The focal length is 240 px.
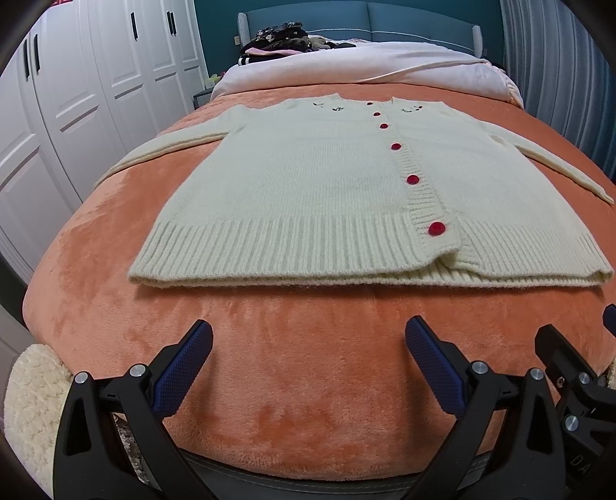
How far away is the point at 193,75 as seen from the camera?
1389 mm

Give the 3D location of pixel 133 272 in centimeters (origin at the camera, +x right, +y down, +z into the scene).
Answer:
(-12.4, 1.6, 13.6)

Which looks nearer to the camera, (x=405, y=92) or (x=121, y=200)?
(x=121, y=200)

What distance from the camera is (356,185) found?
0.206 m

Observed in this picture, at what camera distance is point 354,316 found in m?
0.130

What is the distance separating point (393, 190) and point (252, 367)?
6.94 inches

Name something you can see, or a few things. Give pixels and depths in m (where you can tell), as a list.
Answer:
- cream knit cardigan [308,180]: 0.220 m
- orange blanket [292,346]: 0.121 m
- teal headboard [346,19]
- white duvet [366,65]: 0.744 m

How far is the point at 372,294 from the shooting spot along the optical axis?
0.138m

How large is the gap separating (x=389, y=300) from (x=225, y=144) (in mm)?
312

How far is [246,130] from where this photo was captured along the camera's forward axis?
350 millimetres

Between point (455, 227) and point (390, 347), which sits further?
point (455, 227)

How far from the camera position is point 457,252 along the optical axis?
0.444ft

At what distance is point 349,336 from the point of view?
0.122 metres

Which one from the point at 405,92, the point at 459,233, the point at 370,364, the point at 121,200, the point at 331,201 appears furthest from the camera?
the point at 405,92

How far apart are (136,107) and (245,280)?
1.494m

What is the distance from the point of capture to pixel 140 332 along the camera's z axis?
0.128 metres

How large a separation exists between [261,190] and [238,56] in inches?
82.68

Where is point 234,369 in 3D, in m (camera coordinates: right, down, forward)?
(-0.040, 0.065, 0.114)
